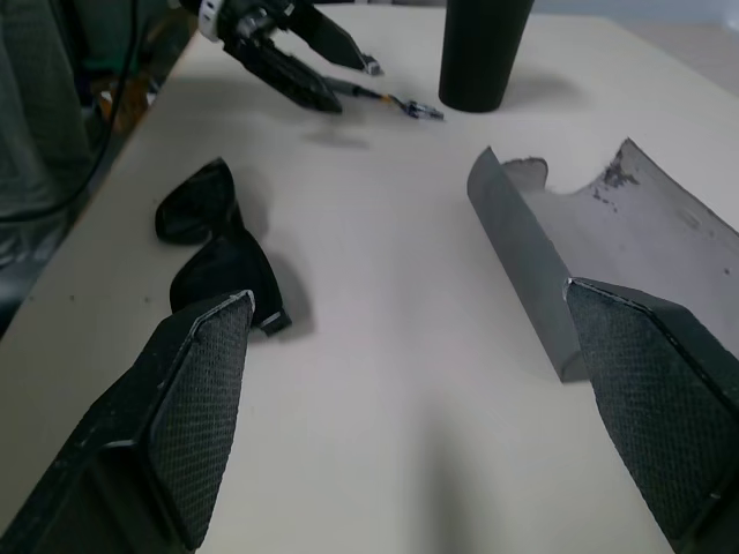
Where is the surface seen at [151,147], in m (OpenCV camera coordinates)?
(-0.161, -0.096, 0.342)

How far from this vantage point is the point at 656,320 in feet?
0.233

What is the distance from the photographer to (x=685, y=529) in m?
0.064

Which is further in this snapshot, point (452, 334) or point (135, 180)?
point (135, 180)

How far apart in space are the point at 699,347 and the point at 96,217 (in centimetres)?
30.6

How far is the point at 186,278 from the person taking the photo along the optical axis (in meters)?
0.223

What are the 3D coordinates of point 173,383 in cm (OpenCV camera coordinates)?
(-2.7, 1.5, 6.3)

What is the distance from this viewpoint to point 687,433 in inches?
2.50

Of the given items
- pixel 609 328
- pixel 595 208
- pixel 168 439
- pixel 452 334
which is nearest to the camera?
pixel 168 439

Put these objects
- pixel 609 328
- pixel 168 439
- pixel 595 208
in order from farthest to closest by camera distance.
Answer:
pixel 595 208 > pixel 609 328 > pixel 168 439

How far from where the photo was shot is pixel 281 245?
0.874ft

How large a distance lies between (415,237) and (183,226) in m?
0.134

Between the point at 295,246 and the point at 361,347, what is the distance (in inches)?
3.22

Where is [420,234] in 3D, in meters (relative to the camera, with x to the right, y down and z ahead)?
(0.034, -0.024, 0.280)

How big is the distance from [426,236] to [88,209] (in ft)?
0.697

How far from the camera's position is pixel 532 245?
0.775 ft

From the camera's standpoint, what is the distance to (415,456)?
0.178m

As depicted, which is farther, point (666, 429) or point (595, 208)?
point (595, 208)

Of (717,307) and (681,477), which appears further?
(717,307)

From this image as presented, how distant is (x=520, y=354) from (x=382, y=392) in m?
0.070

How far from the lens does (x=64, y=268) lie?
0.246m

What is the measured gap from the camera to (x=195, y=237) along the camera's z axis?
252mm

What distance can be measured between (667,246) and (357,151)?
21.5 cm
